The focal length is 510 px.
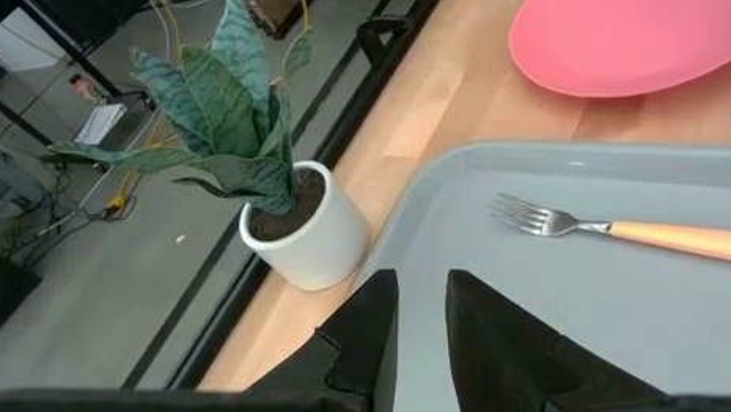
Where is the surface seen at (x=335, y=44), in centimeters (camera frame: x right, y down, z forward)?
(-15.6, -84.9, 268.9)

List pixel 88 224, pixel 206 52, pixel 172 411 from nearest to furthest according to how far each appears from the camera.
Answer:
pixel 172 411 < pixel 206 52 < pixel 88 224

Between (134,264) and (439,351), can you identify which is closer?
(439,351)

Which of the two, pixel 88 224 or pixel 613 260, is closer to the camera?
pixel 613 260

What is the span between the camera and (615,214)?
0.38 meters

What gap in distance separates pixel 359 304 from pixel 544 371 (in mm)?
34

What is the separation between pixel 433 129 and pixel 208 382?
1.075 feet

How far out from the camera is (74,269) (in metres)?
2.39

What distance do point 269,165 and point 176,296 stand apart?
172.1 cm

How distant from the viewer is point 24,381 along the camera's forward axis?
2013 mm

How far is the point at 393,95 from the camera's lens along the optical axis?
603 mm

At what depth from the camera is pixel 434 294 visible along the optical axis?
1.317 ft

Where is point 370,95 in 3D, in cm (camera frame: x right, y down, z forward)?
(0.6, -13.1, 60.4)

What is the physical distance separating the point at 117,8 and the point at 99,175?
160.8cm

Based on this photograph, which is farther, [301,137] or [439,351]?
[301,137]

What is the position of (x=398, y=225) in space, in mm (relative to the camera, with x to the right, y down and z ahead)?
(29, 17, 439)

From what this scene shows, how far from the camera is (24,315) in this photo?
91.89 inches

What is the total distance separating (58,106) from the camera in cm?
353.9

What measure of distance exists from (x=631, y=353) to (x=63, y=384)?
83.68 inches

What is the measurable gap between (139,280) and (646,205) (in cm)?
209.7

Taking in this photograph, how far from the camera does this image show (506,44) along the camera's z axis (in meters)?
0.57

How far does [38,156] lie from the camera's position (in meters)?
3.27

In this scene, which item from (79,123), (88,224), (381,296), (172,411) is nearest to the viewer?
(172,411)
